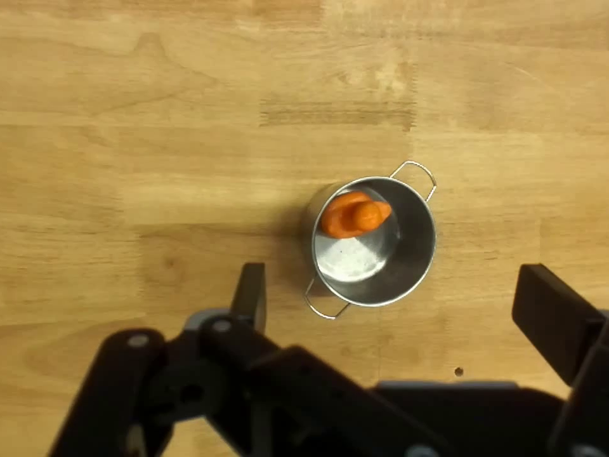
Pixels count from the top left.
Looking at this photo, what's the depth of the spot at pixel (366, 358), in centimeters? Digits only.
Answer: 42
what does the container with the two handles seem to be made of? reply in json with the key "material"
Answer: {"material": "metal"}
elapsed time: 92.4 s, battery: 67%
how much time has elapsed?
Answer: 92.4 s
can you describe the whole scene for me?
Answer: a shiny silver pot with two wire handles sits on a light wooden surface, with a smooth orange object inside it. dark gripper parts show along the bottom and right of the view. the rest of the surface is mostly clear.
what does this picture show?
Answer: a robot gripper's view of a small silver pot with an orange object inside, sitting on a wooden surface.
Tell me the distance between the spot at pixel (371, 85) and the cup located at (412, 254). (in centimeters) Digits only.
Answer: 15
